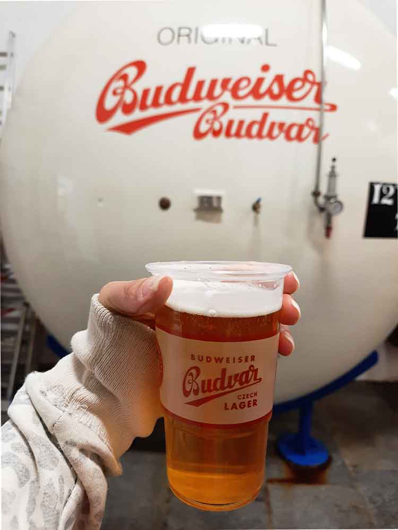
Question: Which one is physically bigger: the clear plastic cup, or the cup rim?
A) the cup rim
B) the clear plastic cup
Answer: B

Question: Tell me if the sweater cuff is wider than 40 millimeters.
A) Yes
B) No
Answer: A

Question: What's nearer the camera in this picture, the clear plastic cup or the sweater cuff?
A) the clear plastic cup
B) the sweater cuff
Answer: A

